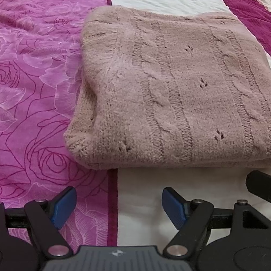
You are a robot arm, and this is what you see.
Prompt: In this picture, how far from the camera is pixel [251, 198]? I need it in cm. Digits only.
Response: 16.8

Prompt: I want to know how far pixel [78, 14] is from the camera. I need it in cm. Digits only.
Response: 30.3

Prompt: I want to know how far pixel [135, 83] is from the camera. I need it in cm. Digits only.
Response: 15.1

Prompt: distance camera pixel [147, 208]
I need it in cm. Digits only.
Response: 16.3

